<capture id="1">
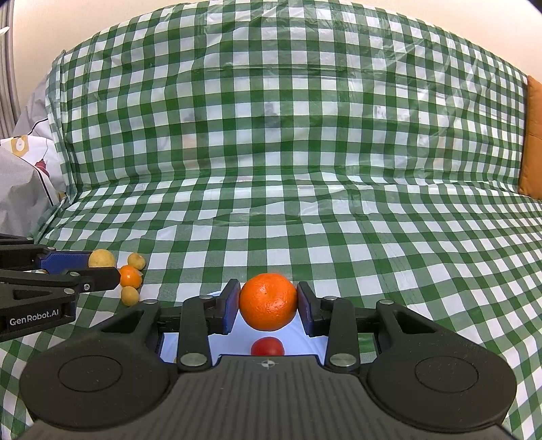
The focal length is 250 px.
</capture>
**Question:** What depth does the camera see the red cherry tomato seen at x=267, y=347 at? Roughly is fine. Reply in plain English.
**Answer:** The red cherry tomato seen at x=267, y=347 has a depth from the camera of 23 centimetres.

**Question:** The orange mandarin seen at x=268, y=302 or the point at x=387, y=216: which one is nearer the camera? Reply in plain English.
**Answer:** Of the orange mandarin seen at x=268, y=302 and the point at x=387, y=216, nearest the camera position is the orange mandarin seen at x=268, y=302.

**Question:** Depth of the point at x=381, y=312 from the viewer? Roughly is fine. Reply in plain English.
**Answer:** From where the picture was taken, the point at x=381, y=312 is about 8 centimetres away.

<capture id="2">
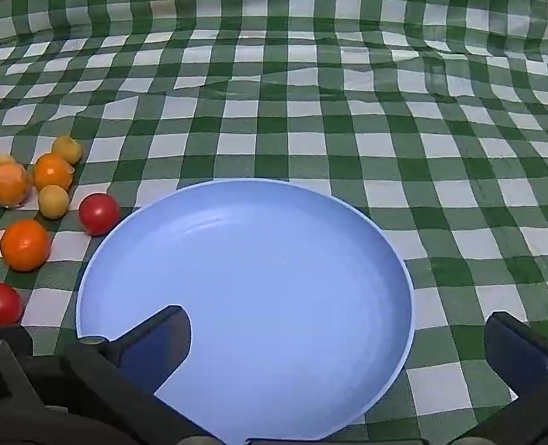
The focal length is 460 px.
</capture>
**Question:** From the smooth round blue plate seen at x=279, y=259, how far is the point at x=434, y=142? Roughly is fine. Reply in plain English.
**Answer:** The estimated distance from the point at x=434, y=142 to the smooth round blue plate seen at x=279, y=259 is 21 centimetres.

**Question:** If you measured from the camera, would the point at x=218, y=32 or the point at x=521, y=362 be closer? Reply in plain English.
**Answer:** Of the point at x=218, y=32 and the point at x=521, y=362, the one in front from the camera's view is the point at x=521, y=362.

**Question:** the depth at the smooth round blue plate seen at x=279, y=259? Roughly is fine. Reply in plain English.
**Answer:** The photo places the smooth round blue plate seen at x=279, y=259 at a depth of 32 centimetres.

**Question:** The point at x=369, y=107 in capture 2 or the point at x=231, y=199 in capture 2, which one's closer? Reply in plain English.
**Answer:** The nearer to the camera, of the point at x=231, y=199 in capture 2 and the point at x=369, y=107 in capture 2, is the point at x=231, y=199 in capture 2.

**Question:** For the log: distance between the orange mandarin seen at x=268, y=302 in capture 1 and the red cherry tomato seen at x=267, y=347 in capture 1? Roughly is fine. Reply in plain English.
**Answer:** Measured point to point, the orange mandarin seen at x=268, y=302 in capture 1 and the red cherry tomato seen at x=267, y=347 in capture 1 are 14 centimetres apart.

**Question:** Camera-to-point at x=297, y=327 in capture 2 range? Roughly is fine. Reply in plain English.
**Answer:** The point at x=297, y=327 in capture 2 is at a depth of 28 centimetres.

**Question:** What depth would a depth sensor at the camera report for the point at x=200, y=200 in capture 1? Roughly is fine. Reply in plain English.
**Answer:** Along the camera's viewing axis, the point at x=200, y=200 in capture 1 is 49 centimetres out.

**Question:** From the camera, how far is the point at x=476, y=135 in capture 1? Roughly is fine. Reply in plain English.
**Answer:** From the lens, the point at x=476, y=135 in capture 1 is about 50 centimetres away.

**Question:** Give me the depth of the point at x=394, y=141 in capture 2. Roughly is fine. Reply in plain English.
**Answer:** The range from the camera to the point at x=394, y=141 in capture 2 is 42 centimetres.

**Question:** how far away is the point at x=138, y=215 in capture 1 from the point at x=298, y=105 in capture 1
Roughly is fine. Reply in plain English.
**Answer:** Straight-line distance, the point at x=298, y=105 in capture 1 to the point at x=138, y=215 in capture 1: 41 centimetres.

